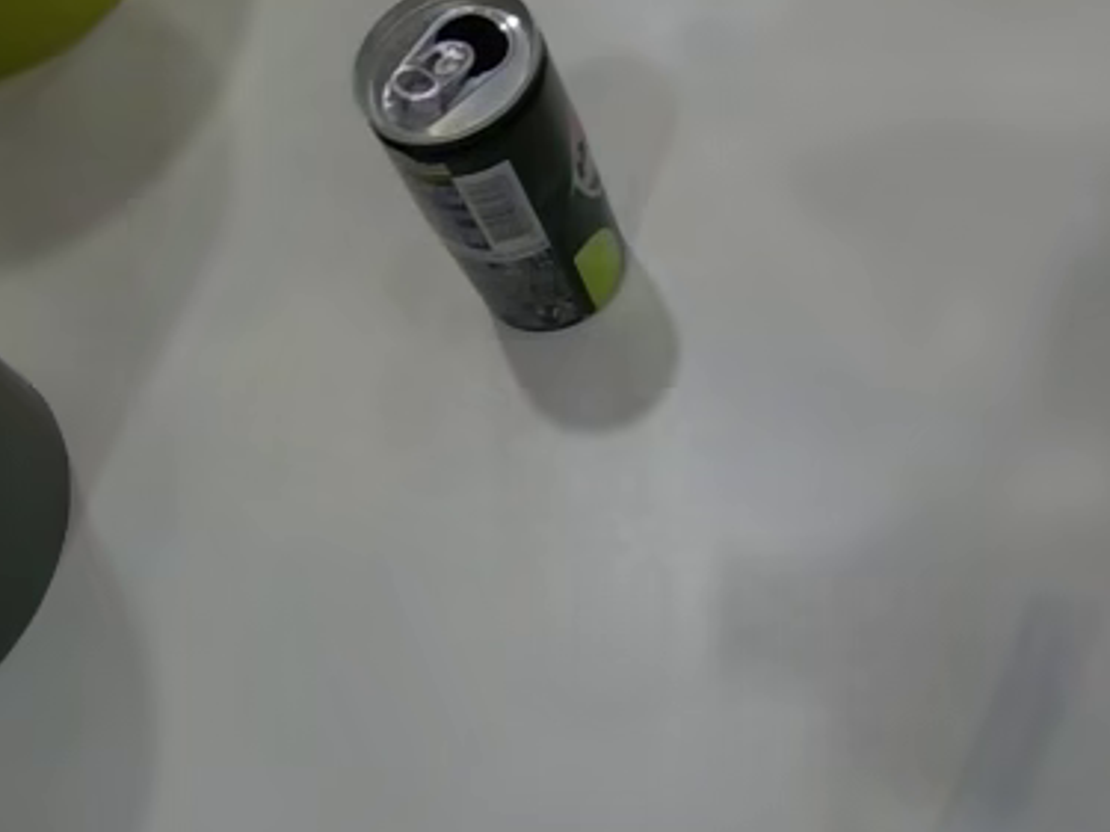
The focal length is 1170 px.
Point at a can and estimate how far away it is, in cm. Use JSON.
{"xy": [469, 99], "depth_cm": 30.1}
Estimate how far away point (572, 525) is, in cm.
37.1
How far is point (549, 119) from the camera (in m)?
0.314
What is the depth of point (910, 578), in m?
0.343
